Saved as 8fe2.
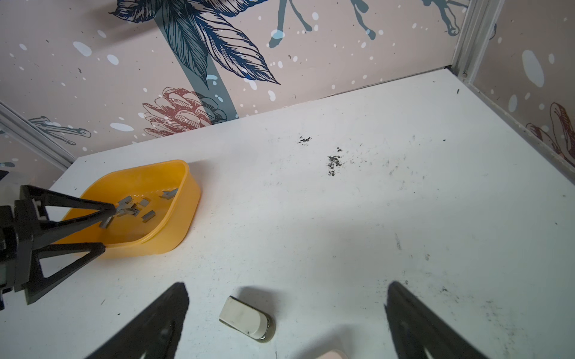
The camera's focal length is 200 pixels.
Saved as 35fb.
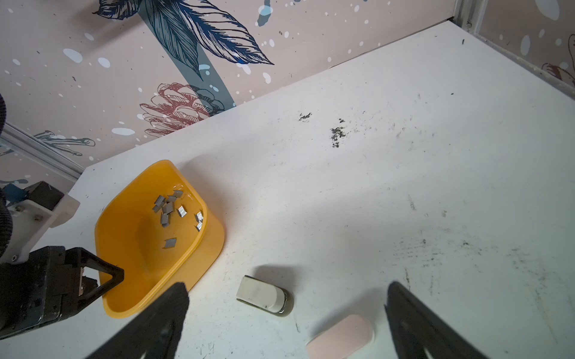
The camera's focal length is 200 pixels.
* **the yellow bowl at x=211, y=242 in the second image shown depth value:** 0.28 metres.
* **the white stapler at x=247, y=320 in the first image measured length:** 0.07 metres.
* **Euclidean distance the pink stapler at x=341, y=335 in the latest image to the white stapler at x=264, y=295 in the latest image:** 0.08 metres.
